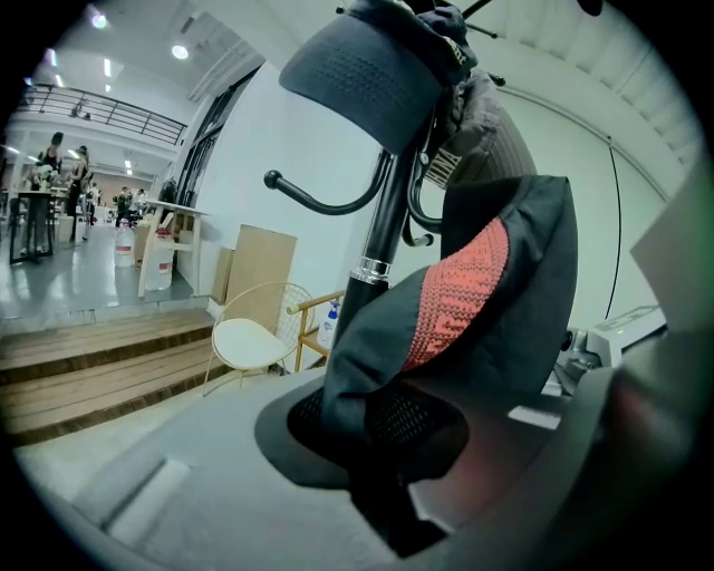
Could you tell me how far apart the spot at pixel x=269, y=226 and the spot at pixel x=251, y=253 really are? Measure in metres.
About 0.252 m.
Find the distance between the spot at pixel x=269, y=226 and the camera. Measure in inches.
The depth is 41.9 in.
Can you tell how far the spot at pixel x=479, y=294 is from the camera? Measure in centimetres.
The camera is 6.8 cm from the spot at pixel x=479, y=294.
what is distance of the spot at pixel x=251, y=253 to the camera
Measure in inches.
The depth is 44.2 in.
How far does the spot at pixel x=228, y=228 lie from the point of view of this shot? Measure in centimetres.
125.6 cm.
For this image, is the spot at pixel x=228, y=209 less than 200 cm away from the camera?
Yes
